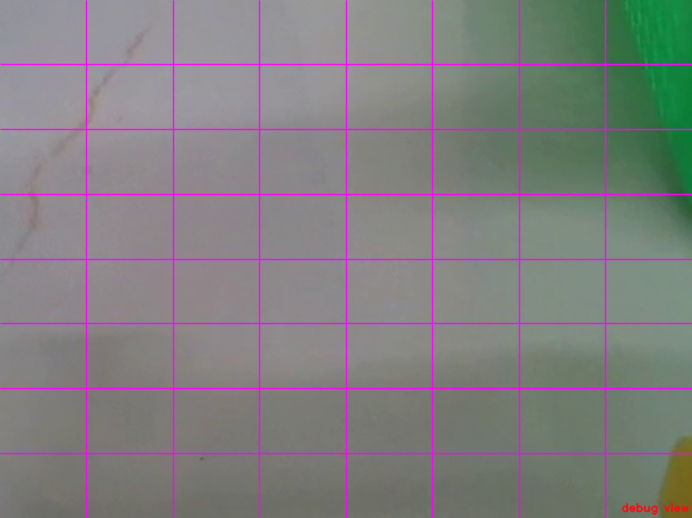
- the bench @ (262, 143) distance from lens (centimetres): 19
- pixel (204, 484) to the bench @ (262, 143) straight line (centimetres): 9
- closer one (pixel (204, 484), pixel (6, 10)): pixel (204, 484)
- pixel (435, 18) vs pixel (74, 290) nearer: pixel (74, 290)
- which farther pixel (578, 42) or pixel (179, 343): pixel (578, 42)
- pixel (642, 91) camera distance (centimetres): 19
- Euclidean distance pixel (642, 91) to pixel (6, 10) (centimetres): 22
